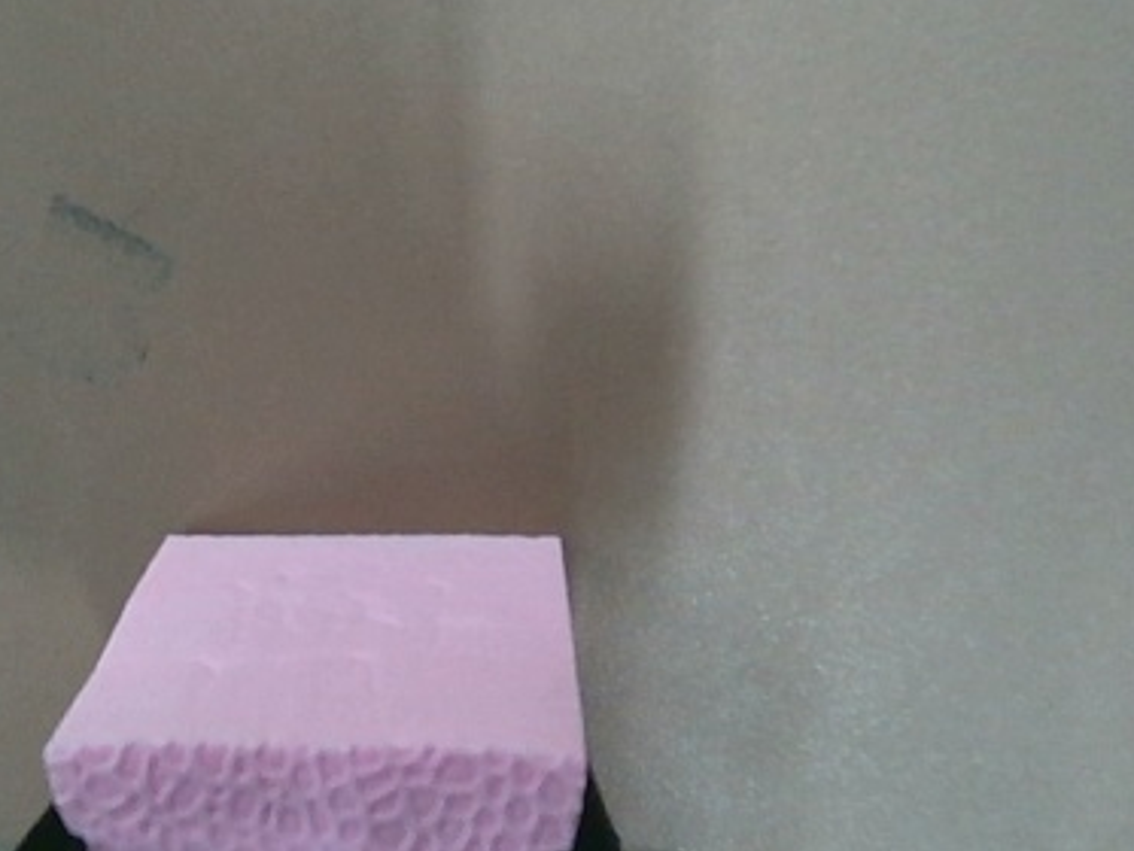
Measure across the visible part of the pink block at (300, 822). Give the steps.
Real span ≈ 5.3 cm
Endpoints: (68, 822), (576, 822)
Apparent span = 576 − 68 = 508 px
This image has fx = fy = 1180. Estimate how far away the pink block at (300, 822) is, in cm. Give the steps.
Distance = focal length × real span / apparent span = 1180 × 5.3 / 508 = 12.3 cm
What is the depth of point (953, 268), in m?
0.162
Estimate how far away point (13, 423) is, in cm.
17.9
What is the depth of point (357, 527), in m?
0.179
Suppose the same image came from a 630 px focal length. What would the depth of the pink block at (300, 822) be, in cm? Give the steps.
Distance = focal length × real span / apparent span = 630 × 5.3 / 508 = 6.6 cm
